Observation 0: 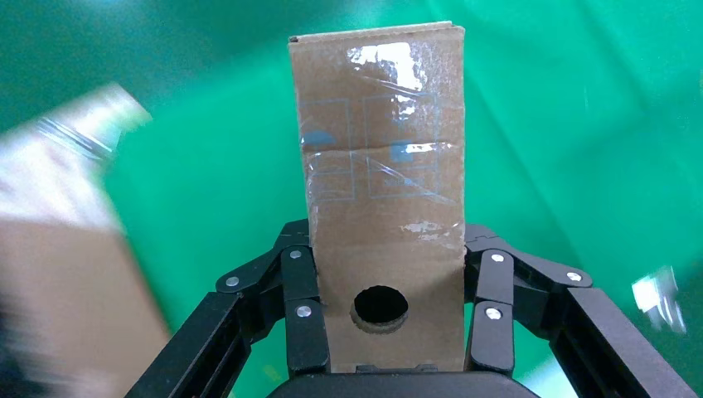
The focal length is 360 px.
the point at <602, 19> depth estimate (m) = 0.631
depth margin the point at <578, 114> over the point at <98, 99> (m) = 0.114
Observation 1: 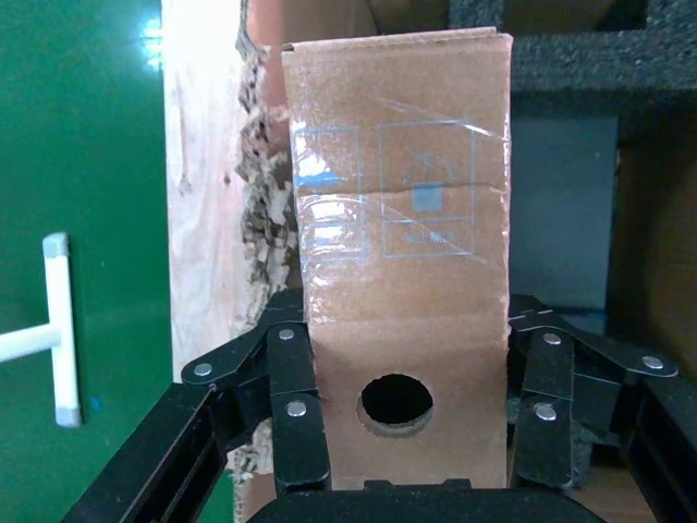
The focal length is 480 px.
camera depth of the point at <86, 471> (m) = 0.545
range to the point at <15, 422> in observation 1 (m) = 0.557
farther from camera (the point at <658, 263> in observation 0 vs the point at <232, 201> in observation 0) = point at <658, 263> in observation 0
